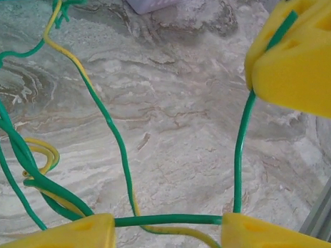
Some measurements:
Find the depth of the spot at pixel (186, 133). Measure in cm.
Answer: 32.3 cm.
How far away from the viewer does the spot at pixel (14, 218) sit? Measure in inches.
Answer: 7.8 in.
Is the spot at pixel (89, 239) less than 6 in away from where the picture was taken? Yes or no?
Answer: Yes.
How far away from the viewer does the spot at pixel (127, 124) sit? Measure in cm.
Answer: 28.6 cm.
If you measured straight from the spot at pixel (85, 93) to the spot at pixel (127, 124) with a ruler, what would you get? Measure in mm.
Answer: 52 mm.
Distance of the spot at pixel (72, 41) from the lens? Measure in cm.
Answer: 29.4 cm.
